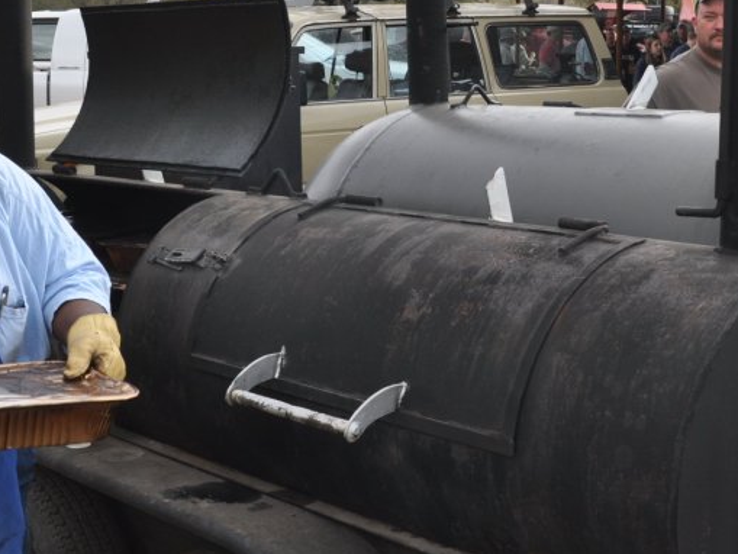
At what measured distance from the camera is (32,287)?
9.52 feet

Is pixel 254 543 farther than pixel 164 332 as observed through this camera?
No

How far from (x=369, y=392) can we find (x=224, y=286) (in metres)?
0.69

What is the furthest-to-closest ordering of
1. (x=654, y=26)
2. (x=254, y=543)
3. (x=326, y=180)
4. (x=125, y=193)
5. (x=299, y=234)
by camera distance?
(x=654, y=26), (x=125, y=193), (x=326, y=180), (x=299, y=234), (x=254, y=543)

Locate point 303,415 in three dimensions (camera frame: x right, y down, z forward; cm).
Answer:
(-14, 29, 283)

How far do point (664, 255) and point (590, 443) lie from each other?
446 mm

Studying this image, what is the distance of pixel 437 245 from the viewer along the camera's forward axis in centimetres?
303

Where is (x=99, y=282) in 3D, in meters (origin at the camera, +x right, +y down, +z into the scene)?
(-0.59, 0.01, 2.98)

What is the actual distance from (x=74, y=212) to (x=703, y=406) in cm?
333

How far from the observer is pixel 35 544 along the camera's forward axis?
3.64 m

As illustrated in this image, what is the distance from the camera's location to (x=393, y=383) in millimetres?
2812

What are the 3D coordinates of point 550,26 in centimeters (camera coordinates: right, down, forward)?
(141, -194, 1030)

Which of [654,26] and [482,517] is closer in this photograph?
[482,517]

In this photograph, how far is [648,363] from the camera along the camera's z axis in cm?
236

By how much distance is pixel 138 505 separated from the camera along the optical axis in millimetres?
3233

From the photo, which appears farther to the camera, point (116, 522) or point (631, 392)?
point (116, 522)

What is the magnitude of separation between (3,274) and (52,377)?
288mm

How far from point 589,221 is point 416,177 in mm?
968

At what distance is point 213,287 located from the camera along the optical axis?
343 centimetres

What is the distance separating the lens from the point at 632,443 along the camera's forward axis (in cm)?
234

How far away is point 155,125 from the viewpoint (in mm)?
5157

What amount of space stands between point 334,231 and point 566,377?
992 mm

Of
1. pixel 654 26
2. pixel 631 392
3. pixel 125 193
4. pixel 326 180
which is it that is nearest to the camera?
pixel 631 392
